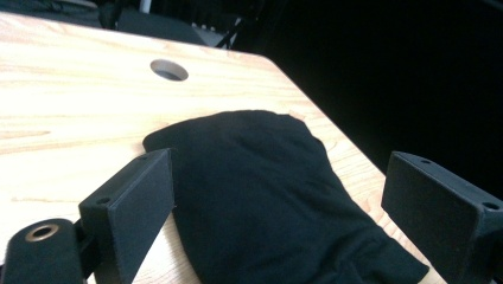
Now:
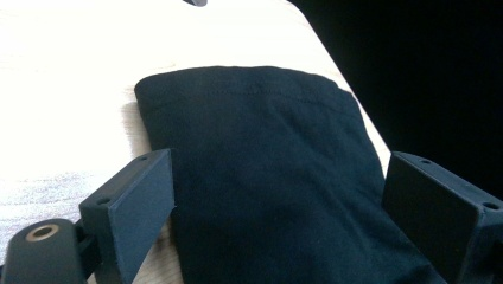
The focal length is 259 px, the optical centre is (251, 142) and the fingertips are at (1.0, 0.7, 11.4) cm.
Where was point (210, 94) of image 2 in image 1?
[186, 135]
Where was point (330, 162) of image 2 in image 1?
[280, 165]
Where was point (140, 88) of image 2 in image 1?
[145, 140]
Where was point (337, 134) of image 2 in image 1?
[283, 145]
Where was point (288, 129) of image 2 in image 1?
[240, 148]
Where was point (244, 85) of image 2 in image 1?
[206, 127]
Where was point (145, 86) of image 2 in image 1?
[148, 139]
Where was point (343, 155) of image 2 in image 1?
[292, 159]
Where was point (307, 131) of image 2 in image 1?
[256, 148]
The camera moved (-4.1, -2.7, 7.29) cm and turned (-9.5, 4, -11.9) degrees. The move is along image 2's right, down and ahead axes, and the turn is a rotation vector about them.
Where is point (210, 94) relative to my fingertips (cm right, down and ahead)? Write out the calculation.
In image 1: (186, 135)
Lens distortion: small
Without the rotation = (186, 135) rotated by (9.5, -4, 11.9) degrees = (172, 75)
Disparity in x = 172 - 210 = -38 px
Pixels from centre = 172 - 251 = -79 px
Depth = (focal length * move right - pixels from centre * move ahead) / disparity = (259 * (-4.1) - (-79) * 7.29) / (-38) = (-1061.9 - (-575.91)) / (-38) = -485.99 / (-38) = 12.8 cm
Right of the camera = (x - centre x) * depth / focal length = (210 - 251) * 12.8 / 259 = -2.0 cm
Down from the camera = (y - centre y) * depth / focal length = (94 - 142) * 12.8 / 259 = -2.4 cm
Offset = (right, down, depth) - fingertips = (-2.0, -2.4, 12.8) - (1.0, 0.7, 11.4) = (-3.0, -3.1, 1.4) cm
Would closing now pinch that exact spot? no
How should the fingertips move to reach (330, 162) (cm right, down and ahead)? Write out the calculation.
In image 1: (280, 165)
Lens distortion: small
Without the rotation = (280, 165) rotated by (9.5, -4, 11.9) degrees = (261, 126)
Disparity in x = 261 - 330 = -69 px
Pixels from centre = 261 - 251 = 10 px
Depth = (focal length * move right - pixels from centre * move ahead) / disparity = (259 * (-4.1) - 10 * 7.29) / (-69) = (-1061.9 - 72.9) / (-69) = -1134.8 / (-69) = 16.4 cm
Right of the camera = (x - centre x) * depth / focal length = (330 - 251) * 16.4 / 259 = 5.0 cm
Down from the camera = (y - centre y) * depth / focal length = (162 - 142) * 16.4 / 259 = 1.3 cm
Offset = (right, down, depth) - fingertips = (5.0, 1.3, 16.4) - (1.0, 0.7, 11.4) = (4.0, 0.6, 5.0) cm
Would closing now pinch that exact spot? no
